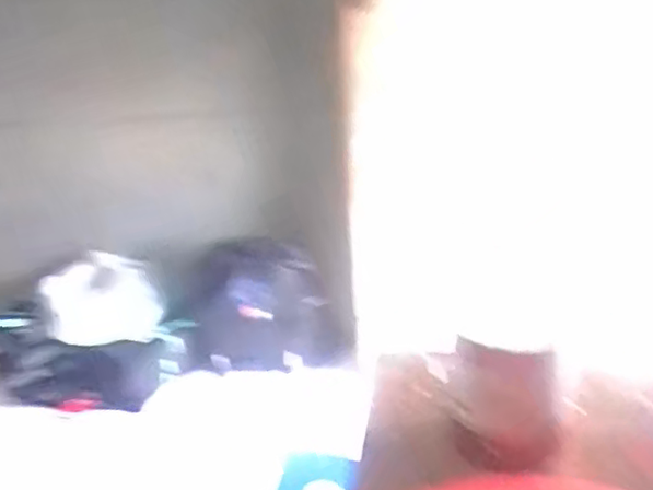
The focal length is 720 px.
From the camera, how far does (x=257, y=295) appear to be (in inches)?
66.81

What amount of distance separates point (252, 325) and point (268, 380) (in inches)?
7.48

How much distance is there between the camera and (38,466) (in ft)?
5.903

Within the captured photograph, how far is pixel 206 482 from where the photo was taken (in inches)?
76.09

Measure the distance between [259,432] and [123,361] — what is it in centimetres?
42.9

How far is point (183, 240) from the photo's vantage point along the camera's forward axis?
7.000 ft

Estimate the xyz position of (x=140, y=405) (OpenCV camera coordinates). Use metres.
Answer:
(-0.441, 0.380, 1.710)

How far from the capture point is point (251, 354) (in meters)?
1.809

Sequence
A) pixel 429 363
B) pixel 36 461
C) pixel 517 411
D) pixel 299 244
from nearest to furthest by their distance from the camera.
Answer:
pixel 517 411
pixel 429 363
pixel 299 244
pixel 36 461

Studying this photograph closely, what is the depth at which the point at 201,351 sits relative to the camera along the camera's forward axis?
5.842 feet

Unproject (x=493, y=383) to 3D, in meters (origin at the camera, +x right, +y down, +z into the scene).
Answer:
(0.146, 0.121, 0.622)

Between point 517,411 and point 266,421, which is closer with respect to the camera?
point 517,411

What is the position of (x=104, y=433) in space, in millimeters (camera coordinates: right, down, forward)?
(-543, 462, 1764)

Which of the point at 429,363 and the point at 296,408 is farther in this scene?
the point at 296,408

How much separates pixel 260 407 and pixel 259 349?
0.195m

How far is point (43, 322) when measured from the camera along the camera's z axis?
172.1 centimetres

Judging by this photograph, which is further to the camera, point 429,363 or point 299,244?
point 299,244

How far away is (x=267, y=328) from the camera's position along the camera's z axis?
175.0 centimetres

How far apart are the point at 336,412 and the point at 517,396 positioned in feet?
4.461

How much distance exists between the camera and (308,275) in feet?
5.484

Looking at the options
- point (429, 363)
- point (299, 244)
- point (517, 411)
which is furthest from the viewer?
point (299, 244)

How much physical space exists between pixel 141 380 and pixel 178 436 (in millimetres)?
237

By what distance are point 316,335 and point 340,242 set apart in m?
0.289
